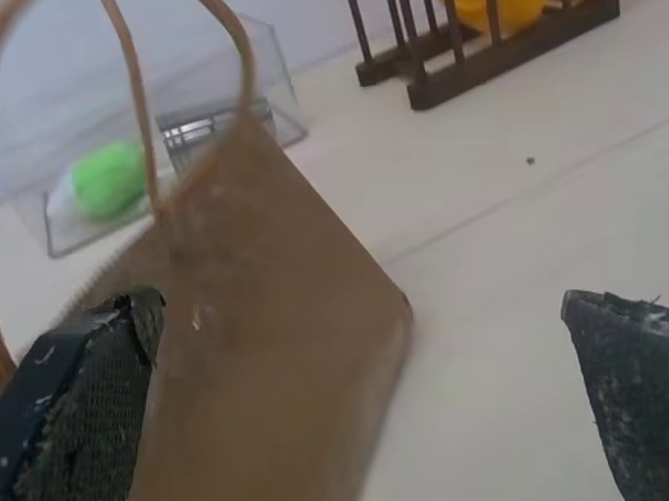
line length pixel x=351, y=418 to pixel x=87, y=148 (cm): 35
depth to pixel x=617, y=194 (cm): 32
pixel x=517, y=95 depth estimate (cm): 46
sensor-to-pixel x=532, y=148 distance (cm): 39
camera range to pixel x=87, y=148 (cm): 47
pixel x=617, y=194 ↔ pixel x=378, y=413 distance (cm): 18
